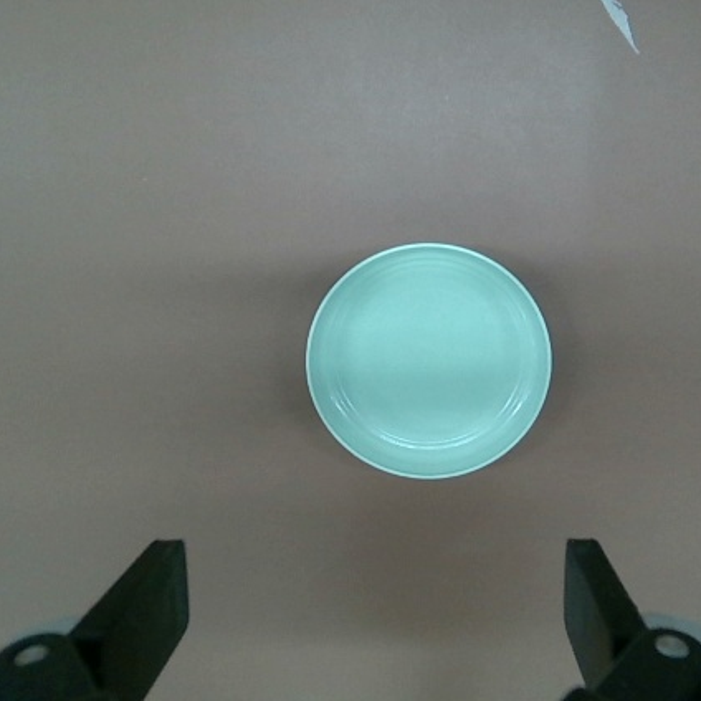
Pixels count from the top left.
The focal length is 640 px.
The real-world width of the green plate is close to 7.7 inches.
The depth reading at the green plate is 21.2 inches.
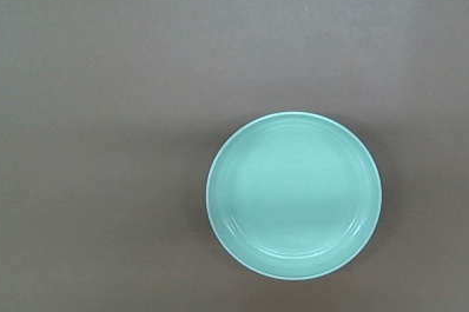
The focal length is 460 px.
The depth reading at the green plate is 21.1 inches.
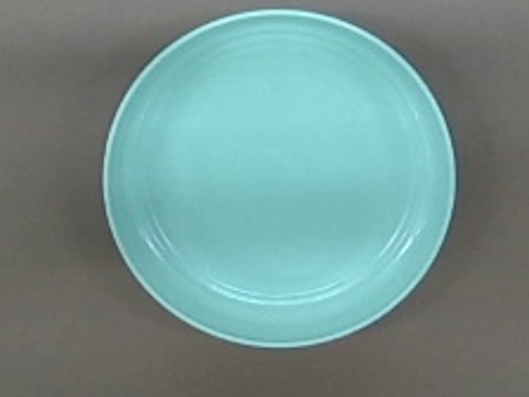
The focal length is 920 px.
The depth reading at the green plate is 21.1 inches.
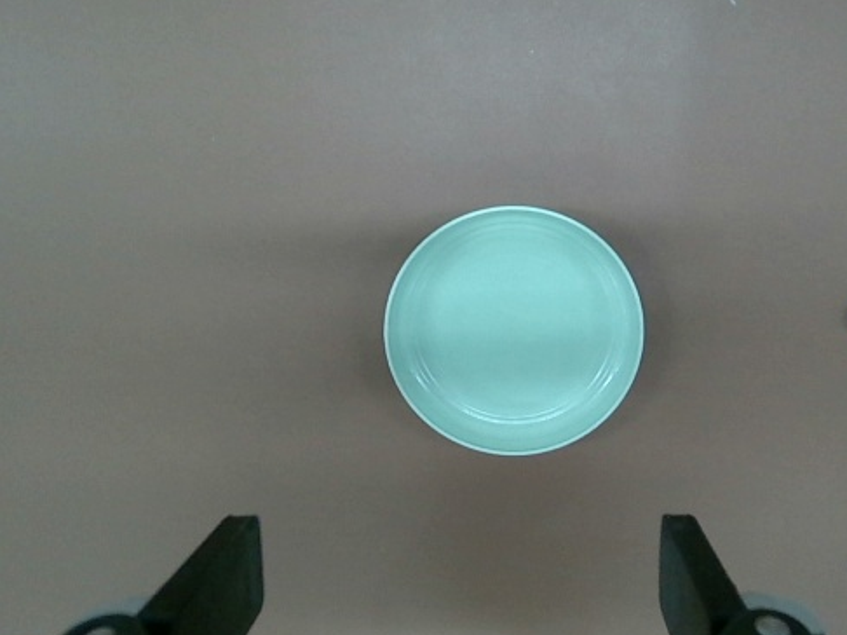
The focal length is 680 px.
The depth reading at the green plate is 21.0 inches.
